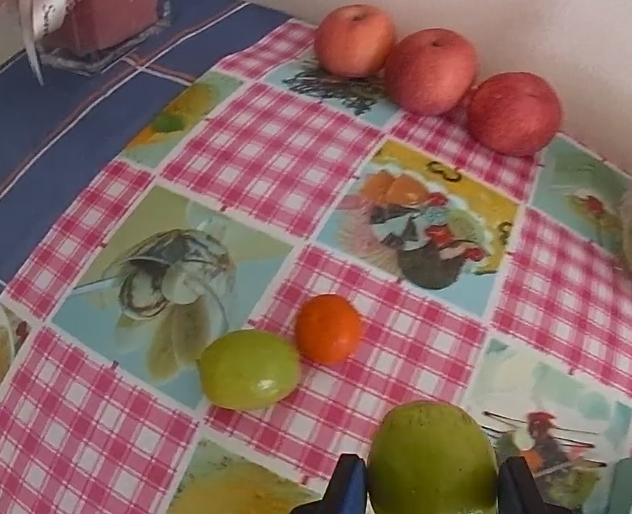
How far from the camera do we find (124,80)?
37.3cm

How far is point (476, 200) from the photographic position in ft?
1.020

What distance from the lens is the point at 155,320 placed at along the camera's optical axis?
0.247 m

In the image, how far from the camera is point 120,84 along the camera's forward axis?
1.210ft

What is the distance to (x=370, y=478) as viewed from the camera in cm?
11.3

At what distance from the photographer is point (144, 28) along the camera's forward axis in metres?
0.403

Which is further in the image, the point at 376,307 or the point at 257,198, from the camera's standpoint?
the point at 257,198

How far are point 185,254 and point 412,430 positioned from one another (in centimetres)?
19.9

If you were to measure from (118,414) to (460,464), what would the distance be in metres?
0.186

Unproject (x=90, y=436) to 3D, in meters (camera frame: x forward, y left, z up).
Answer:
(0.208, 0.126, -0.086)

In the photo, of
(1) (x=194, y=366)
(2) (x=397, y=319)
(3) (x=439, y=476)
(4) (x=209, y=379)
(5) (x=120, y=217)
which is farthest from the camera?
(5) (x=120, y=217)

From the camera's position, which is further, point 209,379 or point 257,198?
point 257,198

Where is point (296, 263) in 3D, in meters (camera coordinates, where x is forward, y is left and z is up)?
(0.272, 0.012, -0.004)

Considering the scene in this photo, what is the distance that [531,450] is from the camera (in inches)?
8.52

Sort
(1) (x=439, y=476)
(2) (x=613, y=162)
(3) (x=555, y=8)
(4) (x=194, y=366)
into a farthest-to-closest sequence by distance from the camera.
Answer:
(2) (x=613, y=162)
(3) (x=555, y=8)
(4) (x=194, y=366)
(1) (x=439, y=476)

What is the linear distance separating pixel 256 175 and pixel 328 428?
0.172 metres

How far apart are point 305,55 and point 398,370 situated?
0.314 metres

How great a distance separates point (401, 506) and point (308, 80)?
35.1 cm

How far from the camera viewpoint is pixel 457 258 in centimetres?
28.0

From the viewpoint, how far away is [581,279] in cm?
28.2

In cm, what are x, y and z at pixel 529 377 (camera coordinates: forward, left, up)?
(23.8, -12.6, -6.9)

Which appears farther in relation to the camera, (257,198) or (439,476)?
(257,198)

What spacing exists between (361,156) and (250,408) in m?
0.194
